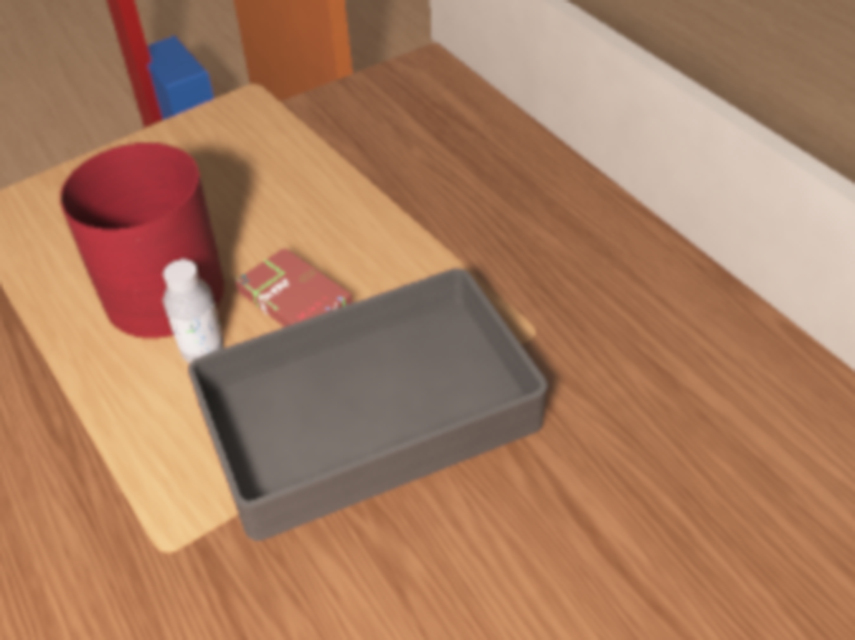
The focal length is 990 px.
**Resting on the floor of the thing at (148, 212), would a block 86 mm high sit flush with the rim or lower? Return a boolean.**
True

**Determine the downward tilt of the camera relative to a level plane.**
47°

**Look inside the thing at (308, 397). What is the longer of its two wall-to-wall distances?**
281 mm

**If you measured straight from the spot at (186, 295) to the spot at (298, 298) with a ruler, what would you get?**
131 mm

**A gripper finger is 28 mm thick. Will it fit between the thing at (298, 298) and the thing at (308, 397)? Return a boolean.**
False

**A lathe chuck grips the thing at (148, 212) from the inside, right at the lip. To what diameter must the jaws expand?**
133 mm

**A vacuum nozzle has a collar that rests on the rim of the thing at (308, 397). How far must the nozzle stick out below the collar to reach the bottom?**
47 mm

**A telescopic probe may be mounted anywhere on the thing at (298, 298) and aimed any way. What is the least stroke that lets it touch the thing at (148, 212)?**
16 mm

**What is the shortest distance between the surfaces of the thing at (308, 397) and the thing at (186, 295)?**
38 mm

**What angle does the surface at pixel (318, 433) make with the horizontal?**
0°

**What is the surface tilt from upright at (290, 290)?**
90°

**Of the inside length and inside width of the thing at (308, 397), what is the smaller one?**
170 mm

